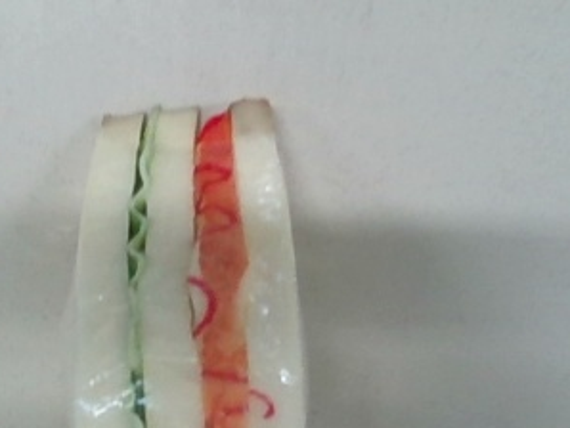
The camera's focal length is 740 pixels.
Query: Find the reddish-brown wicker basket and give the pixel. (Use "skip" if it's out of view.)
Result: skip
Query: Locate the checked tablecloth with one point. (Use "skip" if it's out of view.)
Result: skip
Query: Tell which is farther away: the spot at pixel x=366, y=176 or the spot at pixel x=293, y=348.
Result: the spot at pixel x=366, y=176
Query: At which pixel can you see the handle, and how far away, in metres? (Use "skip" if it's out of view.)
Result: skip
